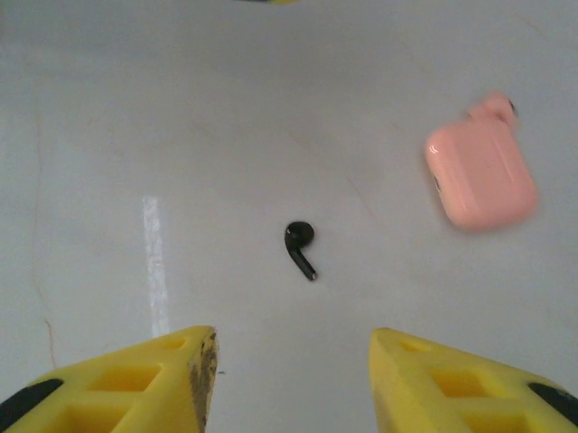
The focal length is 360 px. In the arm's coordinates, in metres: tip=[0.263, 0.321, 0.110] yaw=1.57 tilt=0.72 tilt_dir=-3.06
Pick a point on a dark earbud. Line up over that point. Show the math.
Dark earbud: pixel (300, 234)
Going straight down, the gripper lands at: (303, 325)
Offset right in the image ≈ -0.001 m
Offset up in the image ≈ 0.048 m
Image right, in the arm's axes = (cos(yaw), sin(yaw)) = (cos(1.57), sin(1.57)) = (0.001, 1.000)
Image up, in the arm's axes = (-sin(yaw), cos(yaw)) = (-1.000, 0.001)
Move = offset right · image right + offset up · image up = -0.001 · (0.001, 1.000) + 0.048 · (-1.000, 0.001) = (-0.048, -0.001) m
Goal = tip + move = (0.263, 0.321) + (-0.048, -0.001) = (0.215, 0.320) m
Length of the move = √((-0.048)² + (-0.001)²) = 0.048 m
Lined up before the move (within 0.02 m)? 0.048 ≥ 0.02, so no
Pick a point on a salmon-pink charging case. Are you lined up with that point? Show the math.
Salmon-pink charging case: pixel (486, 188)
Going straight down, the gripper lands at: (303, 325)
Offset right in the image ≈ 0.092 m
Offset up in the image ≈ 0.067 m
Image right, in the arm's axes = (cos(yaw), sin(yaw)) = (cos(1.57), sin(1.57)) = (0.001, 1.000)
Image up, in the arm's axes = (-sin(yaw), cos(yaw)) = (-1.000, 0.001)
Move = offset right · image right + offset up · image up = 0.092 · (0.001, 1.000) + 0.067 · (-1.000, 0.001) = (-0.067, 0.092) m
Goal = tip + move = (0.263, 0.321) + (-0.067, 0.092) = (0.196, 0.413) m
Length of the move = √((-0.067)² + 0.092²) = 0.114 m
Lined up (within 0.02 m)? 0.114 ≥ 0.02, so no
